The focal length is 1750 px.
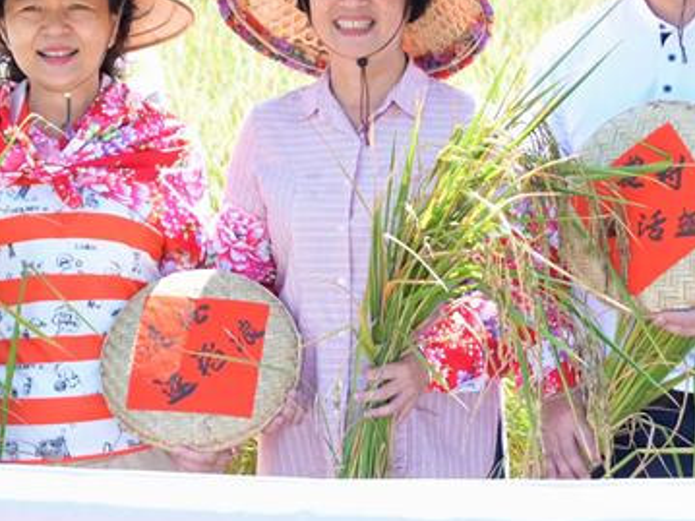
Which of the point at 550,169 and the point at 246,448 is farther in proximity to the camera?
the point at 246,448

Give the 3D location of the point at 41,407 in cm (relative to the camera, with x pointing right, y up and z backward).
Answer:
(-50, -24, -293)

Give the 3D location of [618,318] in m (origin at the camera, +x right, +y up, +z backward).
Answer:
(0.45, -0.10, -2.89)

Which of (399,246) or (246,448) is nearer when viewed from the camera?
(399,246)

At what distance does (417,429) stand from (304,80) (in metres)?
3.48

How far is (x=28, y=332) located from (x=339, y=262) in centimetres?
55

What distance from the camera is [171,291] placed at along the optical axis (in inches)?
114

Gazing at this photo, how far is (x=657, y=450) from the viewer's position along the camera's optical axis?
9.40ft

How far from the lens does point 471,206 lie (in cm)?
279

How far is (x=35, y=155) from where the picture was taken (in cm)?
302

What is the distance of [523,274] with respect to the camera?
2.72m

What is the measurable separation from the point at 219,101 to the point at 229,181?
8.27 ft

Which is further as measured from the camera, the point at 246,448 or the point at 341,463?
the point at 246,448

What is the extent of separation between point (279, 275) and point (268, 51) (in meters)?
0.55

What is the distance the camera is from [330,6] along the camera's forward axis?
3.12m

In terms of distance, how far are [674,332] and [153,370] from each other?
0.84 meters

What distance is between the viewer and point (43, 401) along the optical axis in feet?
9.60

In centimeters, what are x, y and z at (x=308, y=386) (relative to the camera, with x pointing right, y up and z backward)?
(-7, -22, -313)

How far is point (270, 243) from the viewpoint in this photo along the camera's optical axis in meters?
3.16

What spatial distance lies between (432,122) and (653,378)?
620 millimetres

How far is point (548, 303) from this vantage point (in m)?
2.79
